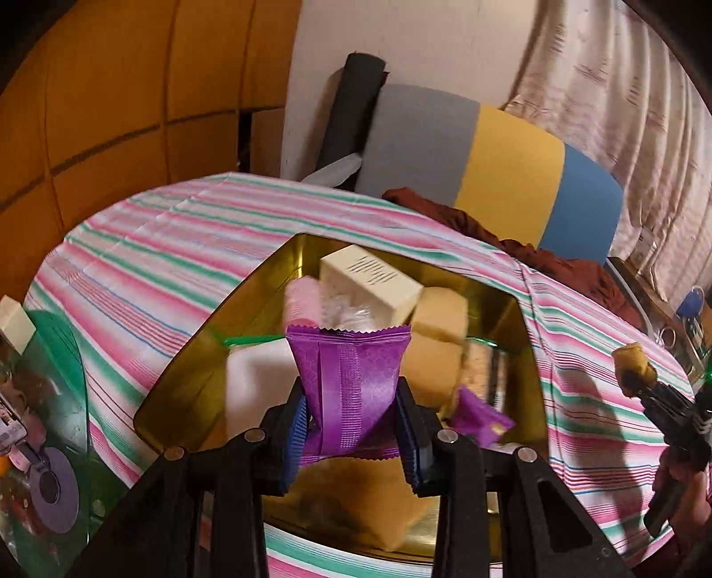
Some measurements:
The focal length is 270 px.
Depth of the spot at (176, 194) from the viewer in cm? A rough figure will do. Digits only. 48
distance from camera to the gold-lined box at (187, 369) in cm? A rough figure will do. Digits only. 17
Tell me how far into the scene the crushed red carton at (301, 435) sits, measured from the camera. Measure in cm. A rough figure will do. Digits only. Not in the image.
